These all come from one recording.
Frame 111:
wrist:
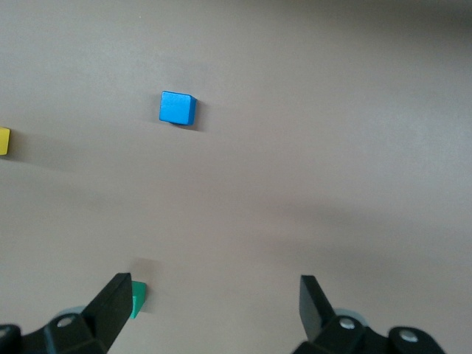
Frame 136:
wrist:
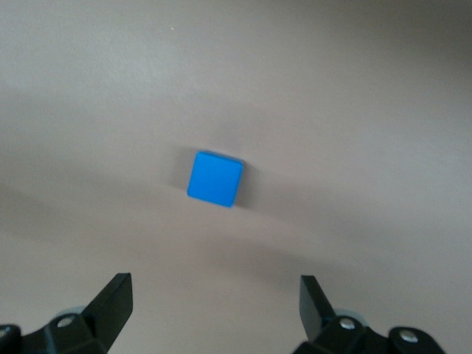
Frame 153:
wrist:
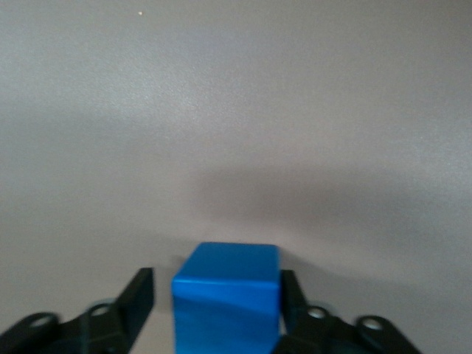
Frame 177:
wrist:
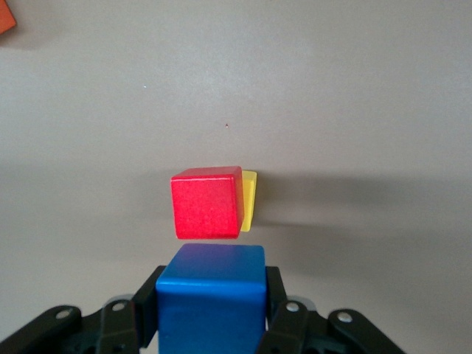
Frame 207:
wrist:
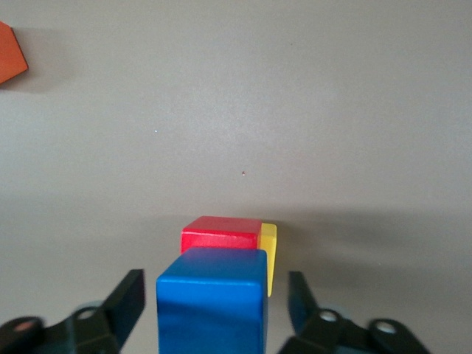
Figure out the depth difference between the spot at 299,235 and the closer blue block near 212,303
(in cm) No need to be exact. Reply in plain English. The distance from the camera to the spot at 299,235 minus the distance to the blue block near 212,303 comes out to 14 centimetres.
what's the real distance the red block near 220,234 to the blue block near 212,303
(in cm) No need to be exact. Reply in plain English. The distance from the red block near 220,234 to the blue block near 212,303 is 5 centimetres.
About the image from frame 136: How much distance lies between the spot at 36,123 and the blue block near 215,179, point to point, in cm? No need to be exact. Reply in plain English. The distance from the spot at 36,123 to the blue block near 215,179 is 23 centimetres.
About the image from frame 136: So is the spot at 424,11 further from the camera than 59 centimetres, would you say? no
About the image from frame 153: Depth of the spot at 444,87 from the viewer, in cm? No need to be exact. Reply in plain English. The camera depth at the spot at 444,87 is 15 centimetres.
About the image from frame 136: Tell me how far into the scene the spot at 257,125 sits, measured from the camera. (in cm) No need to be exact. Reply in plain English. The spot at 257,125 has a depth from the camera of 33 centimetres.
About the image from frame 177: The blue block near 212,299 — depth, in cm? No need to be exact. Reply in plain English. Along the camera's viewing axis, the blue block near 212,299 is 12 centimetres out.
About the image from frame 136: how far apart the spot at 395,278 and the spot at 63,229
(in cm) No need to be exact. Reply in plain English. The distance of the spot at 395,278 from the spot at 63,229 is about 42 centimetres.
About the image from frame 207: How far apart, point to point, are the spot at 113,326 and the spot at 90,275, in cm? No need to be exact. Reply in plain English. From the spot at 113,326 to the spot at 90,275 it is 22 centimetres.
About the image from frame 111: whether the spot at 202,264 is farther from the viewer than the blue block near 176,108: yes
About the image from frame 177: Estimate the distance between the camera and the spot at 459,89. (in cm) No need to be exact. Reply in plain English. Looking through the camera, the spot at 459,89 is about 26 centimetres away.
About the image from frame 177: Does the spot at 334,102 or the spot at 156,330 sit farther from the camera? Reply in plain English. Between the spot at 334,102 and the spot at 156,330, the greater distance from the camera belongs to the spot at 334,102.
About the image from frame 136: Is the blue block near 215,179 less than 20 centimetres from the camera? no
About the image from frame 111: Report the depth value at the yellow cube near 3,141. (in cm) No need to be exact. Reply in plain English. The picture puts the yellow cube near 3,141 at a depth of 53 centimetres.
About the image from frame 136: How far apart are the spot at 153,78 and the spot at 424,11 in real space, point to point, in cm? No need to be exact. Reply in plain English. The actual distance between the spot at 153,78 and the spot at 424,11 is close to 31 centimetres.
